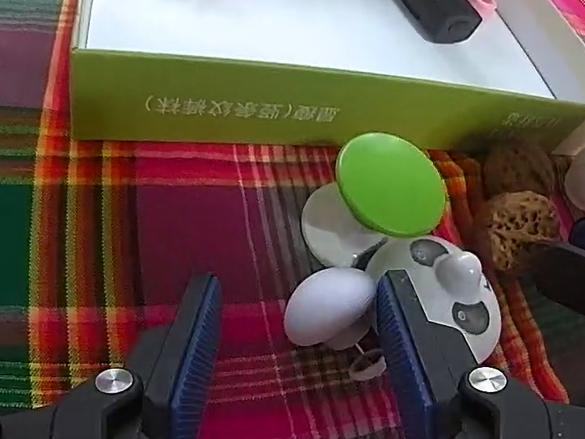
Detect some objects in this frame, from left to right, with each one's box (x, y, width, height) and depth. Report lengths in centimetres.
green round lid: [335, 133, 111, 105]; 13.2 cm
white panda toy: [366, 236, 135, 127]; 12.8 cm

